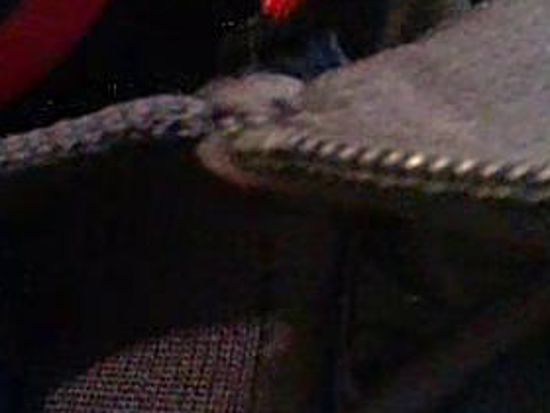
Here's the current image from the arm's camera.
Depth of the spot at pixel x=156, y=301 from the viewer (cm)?
8.6 centimeters
Depth of the spot at pixel x=83, y=370 from the viewer (cm)?
8.5 centimeters
Depth of the spot at pixel x=346, y=301 from the viewer (cm)?
8.4 centimeters
Depth of the spot at pixel x=266, y=362 from the viewer (cm)?
8.3 centimeters
Depth of the spot at pixel x=527, y=396 from the viewer (cm)?
8.4 centimeters
